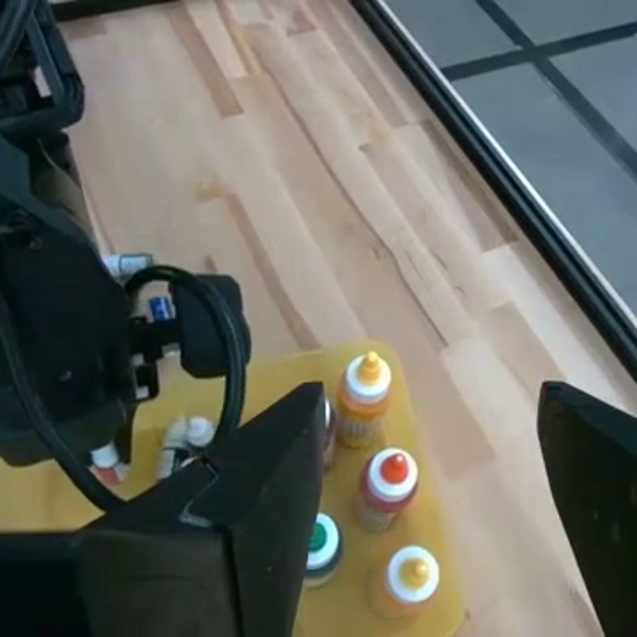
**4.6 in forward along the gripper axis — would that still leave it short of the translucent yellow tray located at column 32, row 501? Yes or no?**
yes

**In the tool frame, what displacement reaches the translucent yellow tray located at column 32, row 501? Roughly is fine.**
left 0.25 m, down 0.20 m, forward 0.22 m

